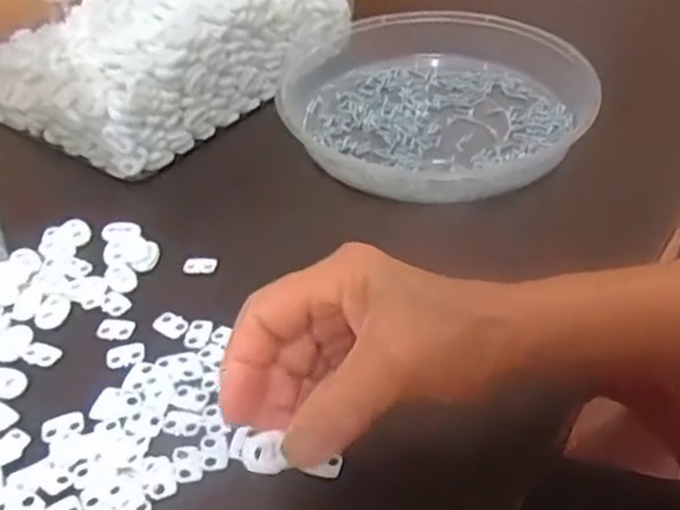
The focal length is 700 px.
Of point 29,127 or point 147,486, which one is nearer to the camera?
point 147,486

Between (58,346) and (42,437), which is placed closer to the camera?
(42,437)

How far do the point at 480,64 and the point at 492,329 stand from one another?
1.267ft

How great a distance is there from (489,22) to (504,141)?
0.141 metres

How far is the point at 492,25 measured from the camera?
0.593 m

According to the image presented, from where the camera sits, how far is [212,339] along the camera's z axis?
395 mm

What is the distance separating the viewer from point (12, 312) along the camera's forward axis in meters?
0.418

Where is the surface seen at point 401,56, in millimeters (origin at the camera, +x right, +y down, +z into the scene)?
(55, -173, 612)

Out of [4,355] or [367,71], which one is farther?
[367,71]

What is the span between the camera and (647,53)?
2.799ft

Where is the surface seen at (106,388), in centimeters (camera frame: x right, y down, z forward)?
(-11.6, 6.7, 37.6)

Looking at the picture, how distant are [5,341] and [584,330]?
30.4cm

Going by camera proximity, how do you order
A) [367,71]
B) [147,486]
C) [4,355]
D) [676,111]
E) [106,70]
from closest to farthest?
[147,486]
[4,355]
[106,70]
[367,71]
[676,111]

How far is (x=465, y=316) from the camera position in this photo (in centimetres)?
26.5

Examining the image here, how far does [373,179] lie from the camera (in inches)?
18.77

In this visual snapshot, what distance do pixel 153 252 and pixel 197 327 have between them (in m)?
0.070

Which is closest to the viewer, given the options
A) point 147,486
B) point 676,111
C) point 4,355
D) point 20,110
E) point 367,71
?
point 147,486

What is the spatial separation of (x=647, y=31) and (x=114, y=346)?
732 mm

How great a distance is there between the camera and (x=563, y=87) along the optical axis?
1.777 ft

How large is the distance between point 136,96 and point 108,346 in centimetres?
16.5

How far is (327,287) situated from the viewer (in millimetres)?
275

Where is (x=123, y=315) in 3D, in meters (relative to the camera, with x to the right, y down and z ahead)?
(-0.120, 0.034, 0.416)

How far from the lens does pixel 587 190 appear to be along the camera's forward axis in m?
1.047
